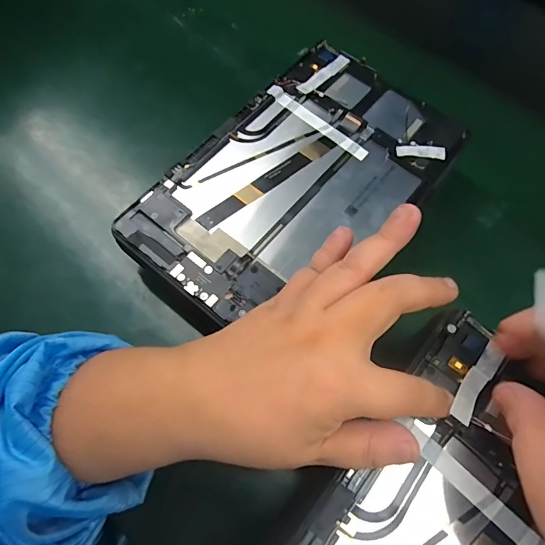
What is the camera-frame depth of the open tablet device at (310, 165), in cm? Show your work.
Edges: (174, 288), (401, 92)
True span across the view ≈ 21.5 cm
Span in pixels = √((401 - 174)² + (288 - 92)²) = 300 px
Focal length ≈ 400 px
Depth = focal length · true span / span in pixels = 400 · 21.5 / 300 = 28.7 cm
